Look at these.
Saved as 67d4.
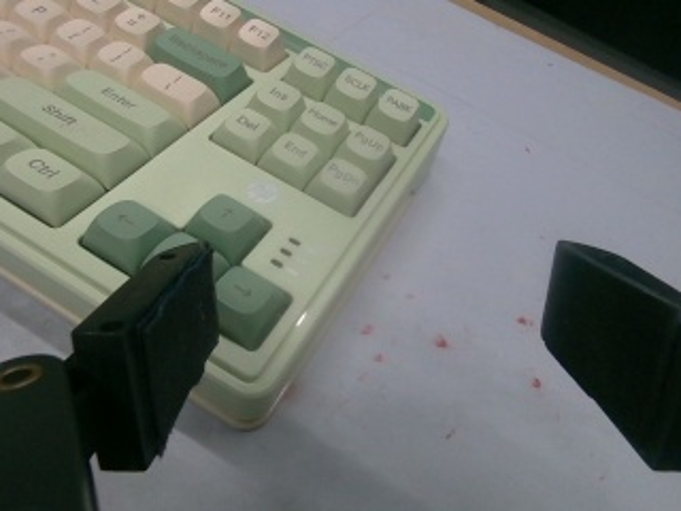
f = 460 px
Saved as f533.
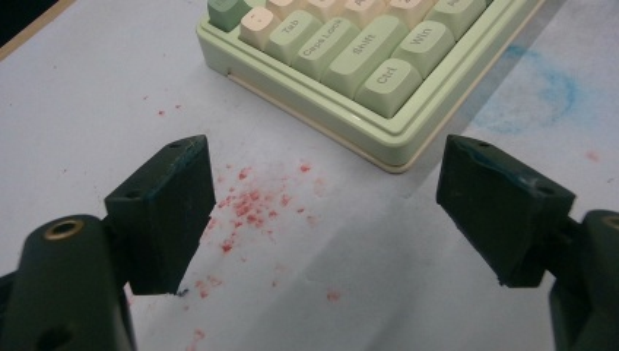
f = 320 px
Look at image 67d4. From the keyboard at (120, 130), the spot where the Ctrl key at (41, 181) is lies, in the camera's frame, 11 mm to the left, 20 mm down and 23 mm back.
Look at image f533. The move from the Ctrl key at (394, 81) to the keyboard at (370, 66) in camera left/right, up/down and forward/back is 8 mm to the left, 9 mm up and 9 mm forward.
